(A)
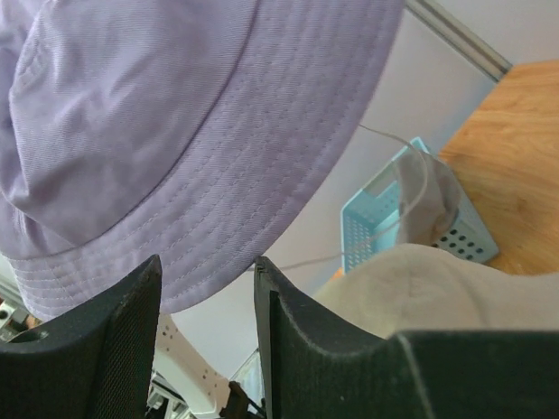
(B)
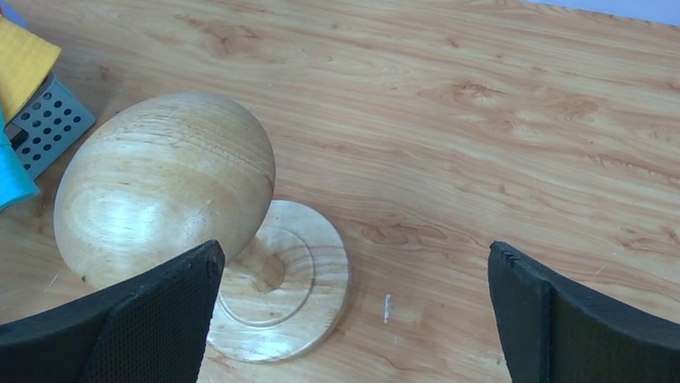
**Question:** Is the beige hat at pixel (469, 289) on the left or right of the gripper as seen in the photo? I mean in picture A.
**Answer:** Right

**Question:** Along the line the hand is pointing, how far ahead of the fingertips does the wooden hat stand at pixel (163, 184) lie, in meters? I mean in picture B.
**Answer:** ~0.061 meters

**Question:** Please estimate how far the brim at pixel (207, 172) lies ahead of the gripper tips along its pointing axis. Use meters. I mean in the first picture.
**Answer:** ~0.036 meters

